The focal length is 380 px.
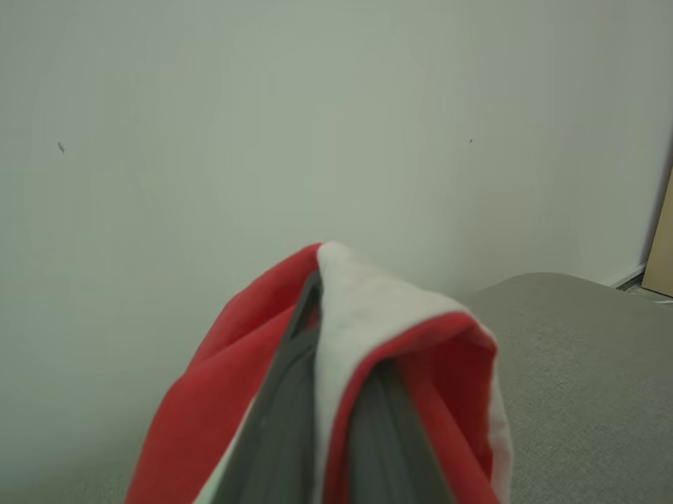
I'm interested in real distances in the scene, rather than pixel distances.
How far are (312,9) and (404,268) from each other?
0.384 meters

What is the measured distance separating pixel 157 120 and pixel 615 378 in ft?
1.812

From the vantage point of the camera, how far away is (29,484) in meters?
0.382

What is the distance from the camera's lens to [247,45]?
42.5 cm

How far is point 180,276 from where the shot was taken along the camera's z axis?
0.441 m

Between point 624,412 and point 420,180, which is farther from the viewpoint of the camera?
point 420,180

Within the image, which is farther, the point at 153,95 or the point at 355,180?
the point at 355,180

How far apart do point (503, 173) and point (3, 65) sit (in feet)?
2.285

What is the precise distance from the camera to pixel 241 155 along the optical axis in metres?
0.450

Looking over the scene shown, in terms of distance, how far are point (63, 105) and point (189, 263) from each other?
0.197 m

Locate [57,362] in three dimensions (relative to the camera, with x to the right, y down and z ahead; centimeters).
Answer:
(-29.7, 11.8, 38.4)

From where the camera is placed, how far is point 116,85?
368 millimetres

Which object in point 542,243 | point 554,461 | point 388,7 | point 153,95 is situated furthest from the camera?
point 542,243

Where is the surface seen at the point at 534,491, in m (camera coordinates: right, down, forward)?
(0.143, 0.173, 0.264)

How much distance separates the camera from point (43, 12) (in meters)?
0.318

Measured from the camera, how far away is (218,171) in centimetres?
44.0

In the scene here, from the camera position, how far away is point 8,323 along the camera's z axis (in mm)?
355

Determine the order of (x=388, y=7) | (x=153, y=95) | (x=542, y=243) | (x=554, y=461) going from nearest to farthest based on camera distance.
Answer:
(x=554, y=461)
(x=153, y=95)
(x=388, y=7)
(x=542, y=243)

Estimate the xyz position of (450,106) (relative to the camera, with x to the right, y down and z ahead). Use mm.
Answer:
(173, -221, 597)

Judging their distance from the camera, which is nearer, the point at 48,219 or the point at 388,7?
the point at 48,219

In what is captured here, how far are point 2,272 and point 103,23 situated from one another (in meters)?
0.254

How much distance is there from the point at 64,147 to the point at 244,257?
0.217 meters

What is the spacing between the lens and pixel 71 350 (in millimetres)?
391
